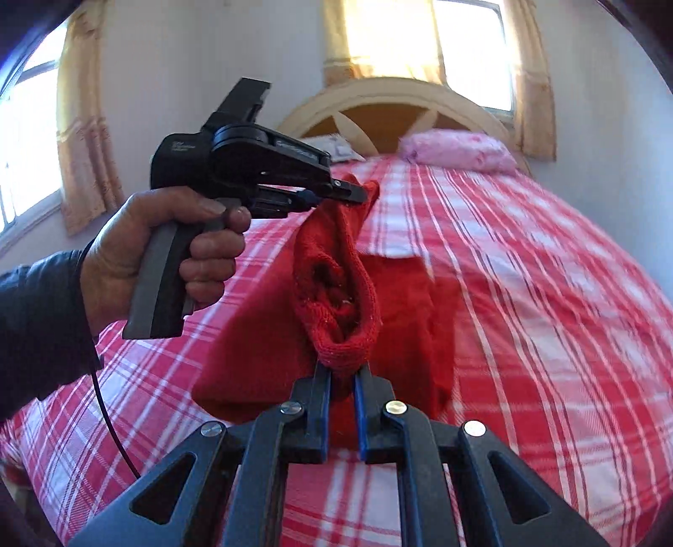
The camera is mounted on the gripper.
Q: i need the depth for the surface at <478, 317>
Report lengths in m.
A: 0.261 metres from the camera.
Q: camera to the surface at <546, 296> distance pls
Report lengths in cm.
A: Roughly 27.0 centimetres.
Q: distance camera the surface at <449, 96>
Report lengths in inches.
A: The surface at <449, 96> sits about 45.1 inches away.
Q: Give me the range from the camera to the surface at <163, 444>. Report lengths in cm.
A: 15.6 centimetres, roughly.
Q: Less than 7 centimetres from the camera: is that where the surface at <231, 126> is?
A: no
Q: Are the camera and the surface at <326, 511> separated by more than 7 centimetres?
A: yes
